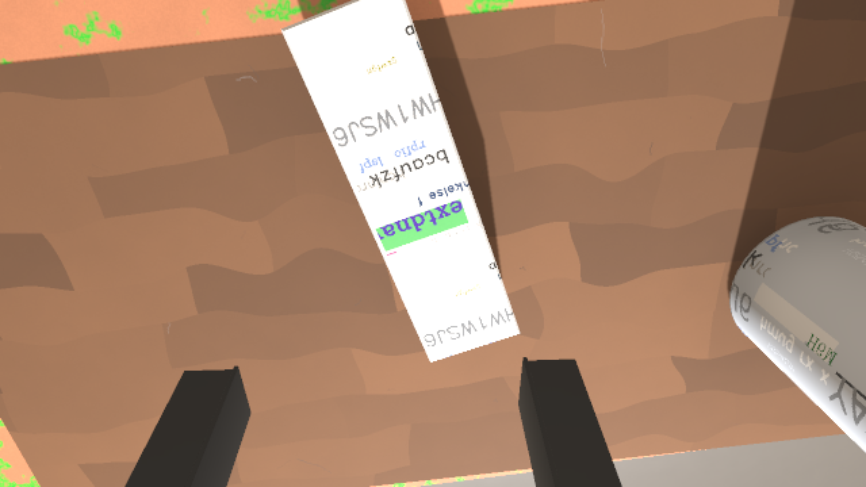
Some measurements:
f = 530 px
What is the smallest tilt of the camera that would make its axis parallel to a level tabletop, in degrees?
65 deg
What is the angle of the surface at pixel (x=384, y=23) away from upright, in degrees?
90 deg
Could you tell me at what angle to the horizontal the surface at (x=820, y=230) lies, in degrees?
90 deg
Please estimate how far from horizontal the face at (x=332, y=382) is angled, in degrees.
0 deg
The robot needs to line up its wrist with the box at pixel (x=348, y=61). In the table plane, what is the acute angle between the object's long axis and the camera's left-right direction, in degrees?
70 deg
